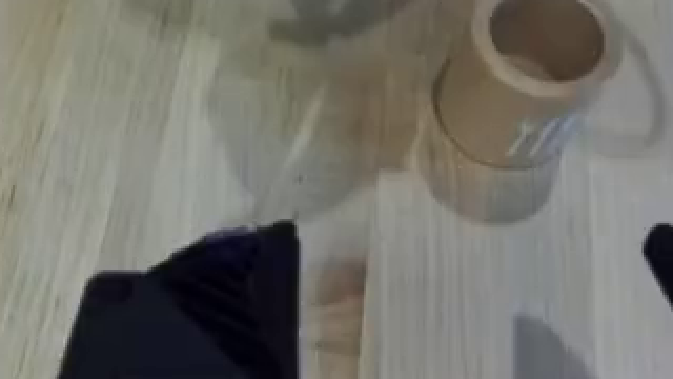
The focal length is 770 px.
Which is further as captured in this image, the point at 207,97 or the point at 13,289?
the point at 207,97

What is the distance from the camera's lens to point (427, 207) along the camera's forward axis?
12.69 inches

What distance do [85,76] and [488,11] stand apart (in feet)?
0.57

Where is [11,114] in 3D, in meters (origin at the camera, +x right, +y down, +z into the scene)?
(-0.139, -0.032, 0.321)

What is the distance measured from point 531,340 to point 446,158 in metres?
0.08

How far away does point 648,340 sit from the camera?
308 mm

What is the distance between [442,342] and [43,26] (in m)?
0.22

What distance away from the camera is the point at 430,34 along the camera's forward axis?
0.36 meters

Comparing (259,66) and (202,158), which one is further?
(259,66)

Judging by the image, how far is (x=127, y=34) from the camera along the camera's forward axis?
34.4 centimetres

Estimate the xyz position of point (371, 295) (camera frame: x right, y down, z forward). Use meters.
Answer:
(0.014, 0.042, 0.304)

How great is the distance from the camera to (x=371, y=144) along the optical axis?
1.090ft

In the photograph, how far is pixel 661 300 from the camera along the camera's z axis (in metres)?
0.32

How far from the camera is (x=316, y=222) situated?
0.31 m

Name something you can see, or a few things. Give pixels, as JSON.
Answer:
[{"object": "cup", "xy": [528, 72]}]

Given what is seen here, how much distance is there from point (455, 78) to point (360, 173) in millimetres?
55

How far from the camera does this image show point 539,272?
0.32 meters

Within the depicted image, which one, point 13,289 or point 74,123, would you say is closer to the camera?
point 13,289
